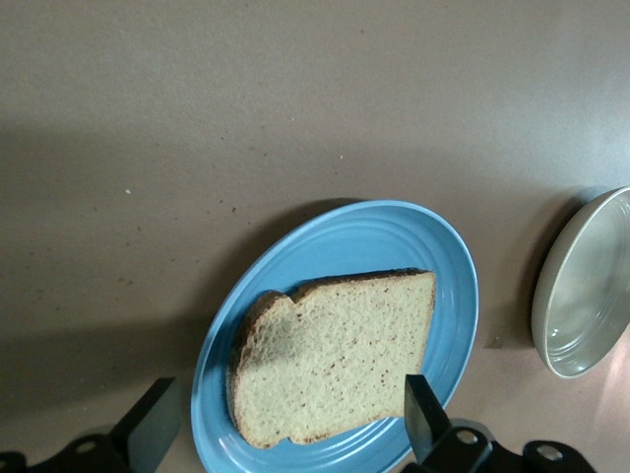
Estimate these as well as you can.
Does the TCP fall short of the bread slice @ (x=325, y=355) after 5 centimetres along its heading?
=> yes
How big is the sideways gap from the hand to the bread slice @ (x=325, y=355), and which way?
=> right: 1.4 centimetres
